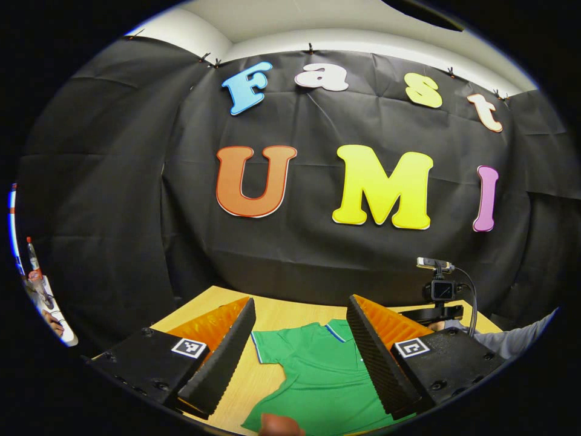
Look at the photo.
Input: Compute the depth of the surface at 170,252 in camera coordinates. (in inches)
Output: 29.1
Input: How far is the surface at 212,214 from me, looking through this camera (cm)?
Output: 72.9
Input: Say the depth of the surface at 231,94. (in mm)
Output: 744
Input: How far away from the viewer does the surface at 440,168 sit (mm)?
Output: 532
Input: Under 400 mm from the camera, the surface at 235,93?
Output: Nope
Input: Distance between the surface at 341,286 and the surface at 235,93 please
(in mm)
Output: 1078
